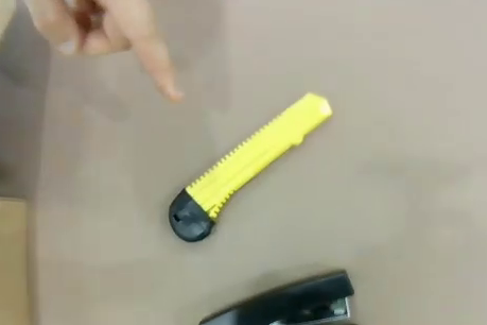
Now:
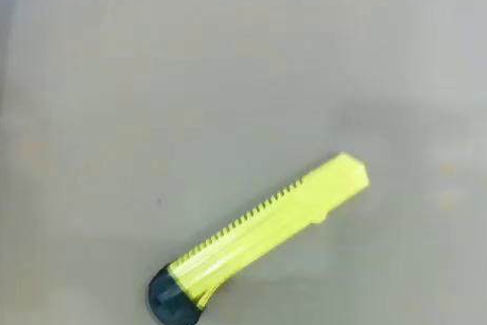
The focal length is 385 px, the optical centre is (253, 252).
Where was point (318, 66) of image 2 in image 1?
[286, 39]
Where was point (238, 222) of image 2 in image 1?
[236, 149]
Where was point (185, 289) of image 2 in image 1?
[198, 204]
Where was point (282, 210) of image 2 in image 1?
[268, 137]
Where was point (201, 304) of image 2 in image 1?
[212, 216]
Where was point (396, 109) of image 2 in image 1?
[345, 62]
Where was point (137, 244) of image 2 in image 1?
[160, 180]
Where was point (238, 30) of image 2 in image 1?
[227, 22]
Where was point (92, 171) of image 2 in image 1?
[124, 130]
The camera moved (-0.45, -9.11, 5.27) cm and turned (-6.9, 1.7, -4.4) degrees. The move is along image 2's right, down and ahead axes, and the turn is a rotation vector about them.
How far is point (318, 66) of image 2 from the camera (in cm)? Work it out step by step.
Same point in image 1: (286, 39)
Lens distortion: too large to triangulate
Depth ≈ 19.4 cm
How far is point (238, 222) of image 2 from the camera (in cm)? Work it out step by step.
Same point in image 1: (236, 149)
Lens distortion: small
Without the rotation = (236, 149) rotated by (6.9, -1.7, 4.4) degrees = (234, 96)
Disparity in y = 96 − 222 = -126 px
Pixels from centre = 96 − 252 = -156 px
Depth = (focal length × move down − pixels from centre × move ahead) ÷ disparity = (385 × (-9.11) − (-156) × 5.27) ÷ (-126) = (-3507.35 − (-822.12)) ÷ (-126) = -2685.23 ÷ (-126) = 21.3 cm
